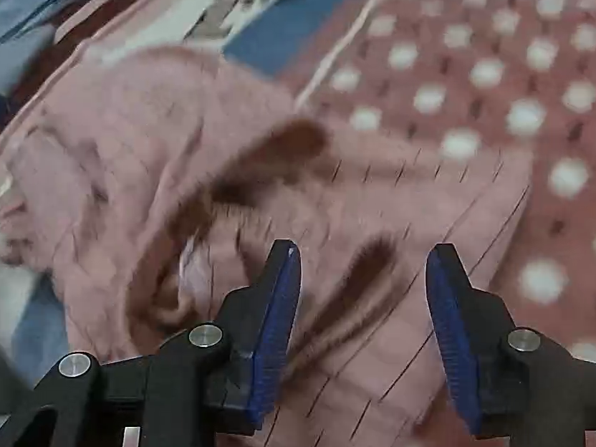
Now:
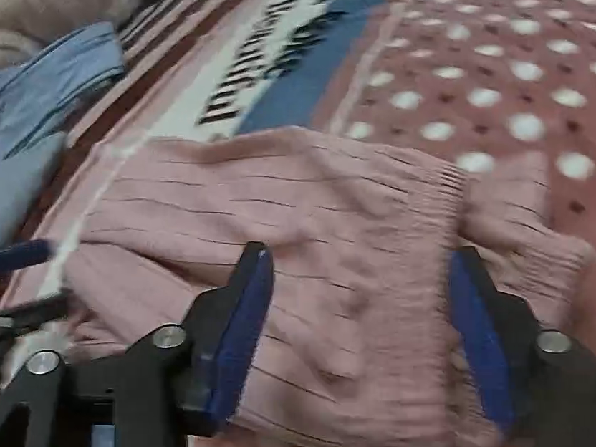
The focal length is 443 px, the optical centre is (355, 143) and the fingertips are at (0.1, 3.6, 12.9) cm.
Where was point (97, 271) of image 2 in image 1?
[40, 174]
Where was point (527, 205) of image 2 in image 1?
[503, 211]
